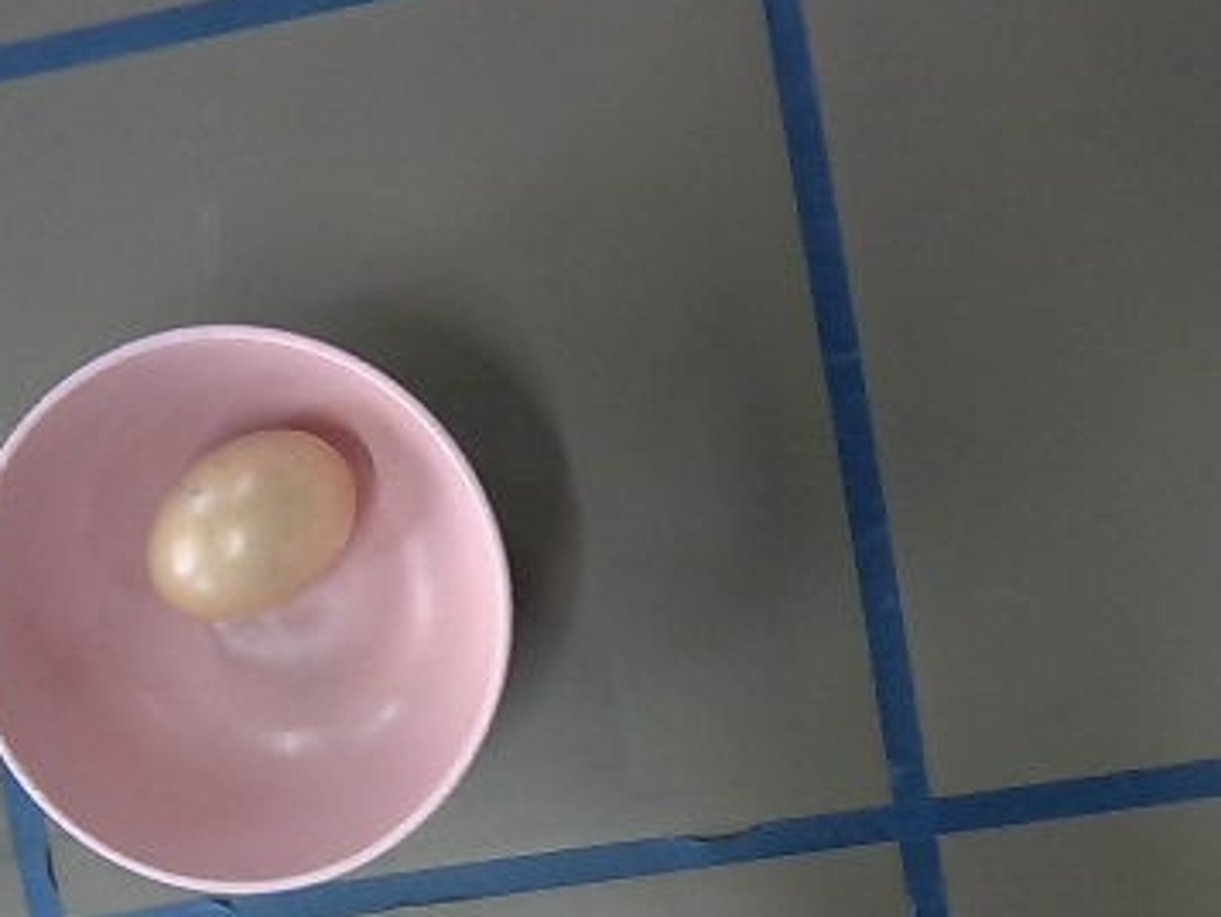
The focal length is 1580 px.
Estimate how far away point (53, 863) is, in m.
0.446
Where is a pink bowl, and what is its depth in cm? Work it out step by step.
Location: (224, 757)
Opposite edges: (234, 326), (234, 891)
Size in pixels = 891 - 326 = 565 px
Physical size ≈ 13.5 cm
Distance = focal length · physical size / size in pixels = 1580 · 13.5 / 565 = 37.8 cm
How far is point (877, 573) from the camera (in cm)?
41.3
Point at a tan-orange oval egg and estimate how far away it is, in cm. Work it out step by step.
Location: (254, 521)
Opposite edges: (174, 604), (331, 446)
Size in pixels = √((331 - 174)² + (604 - 446)²) = 223 px
Physical size ≈ 5.6 cm
Distance = focal length · physical size / size in pixels = 1580 · 5.6 / 223 = 39.7 cm
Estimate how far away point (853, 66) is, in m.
0.404
